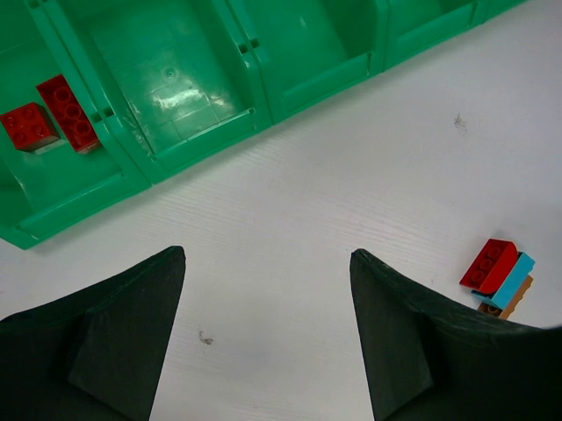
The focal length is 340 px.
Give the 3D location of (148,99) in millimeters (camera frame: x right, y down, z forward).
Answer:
(-122, -110, 323)

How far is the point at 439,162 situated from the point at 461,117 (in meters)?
0.057

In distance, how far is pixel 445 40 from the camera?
1.121 ft

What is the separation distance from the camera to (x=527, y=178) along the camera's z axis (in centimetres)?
39.0

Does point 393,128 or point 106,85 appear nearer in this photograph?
point 106,85

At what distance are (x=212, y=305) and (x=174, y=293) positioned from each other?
21.6 centimetres

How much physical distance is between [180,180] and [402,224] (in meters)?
0.236

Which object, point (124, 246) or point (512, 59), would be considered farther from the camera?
point (512, 59)

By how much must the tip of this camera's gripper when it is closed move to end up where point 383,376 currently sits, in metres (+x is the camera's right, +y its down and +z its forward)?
(0.037, 0.031, -0.048)

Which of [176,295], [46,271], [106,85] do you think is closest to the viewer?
[176,295]

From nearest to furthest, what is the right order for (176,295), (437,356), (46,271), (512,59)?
(437,356), (176,295), (46,271), (512,59)

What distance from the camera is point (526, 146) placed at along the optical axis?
38.9 cm

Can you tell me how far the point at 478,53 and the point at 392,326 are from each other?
40.0 cm

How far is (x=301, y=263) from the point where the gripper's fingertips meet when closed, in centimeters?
21.0

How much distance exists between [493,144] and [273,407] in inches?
14.77

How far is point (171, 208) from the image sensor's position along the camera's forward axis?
13.14 inches

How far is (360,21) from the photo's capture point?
303 mm

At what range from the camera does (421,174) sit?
371 mm

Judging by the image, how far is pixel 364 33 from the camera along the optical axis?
1.005 feet

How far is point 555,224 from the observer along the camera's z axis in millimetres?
398

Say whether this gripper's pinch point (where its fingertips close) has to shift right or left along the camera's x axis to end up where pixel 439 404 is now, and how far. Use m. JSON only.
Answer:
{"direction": "right", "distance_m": 0.039}

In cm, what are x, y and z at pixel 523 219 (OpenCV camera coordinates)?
(28.4, 0.4, 39.2)

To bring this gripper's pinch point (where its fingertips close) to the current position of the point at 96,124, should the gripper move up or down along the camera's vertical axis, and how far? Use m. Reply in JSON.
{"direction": "up", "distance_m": 0.084}

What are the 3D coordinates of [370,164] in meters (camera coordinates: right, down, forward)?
(0.098, -0.054, 0.362)

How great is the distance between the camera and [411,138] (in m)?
0.368

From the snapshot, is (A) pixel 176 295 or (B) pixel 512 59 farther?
(B) pixel 512 59

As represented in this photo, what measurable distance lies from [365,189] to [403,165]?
50 mm
